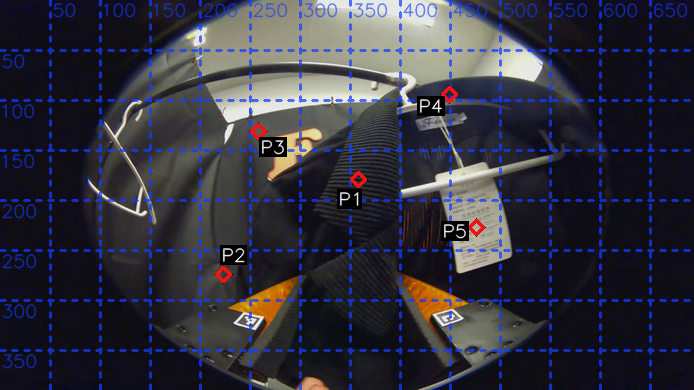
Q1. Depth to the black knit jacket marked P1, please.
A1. 4.2 inches

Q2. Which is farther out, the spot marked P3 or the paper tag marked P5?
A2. The spot marked P3

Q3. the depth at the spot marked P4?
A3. 4.9 inches

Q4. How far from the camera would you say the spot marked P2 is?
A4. 22.3 inches

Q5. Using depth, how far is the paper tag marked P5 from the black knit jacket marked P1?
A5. 3.9 inches

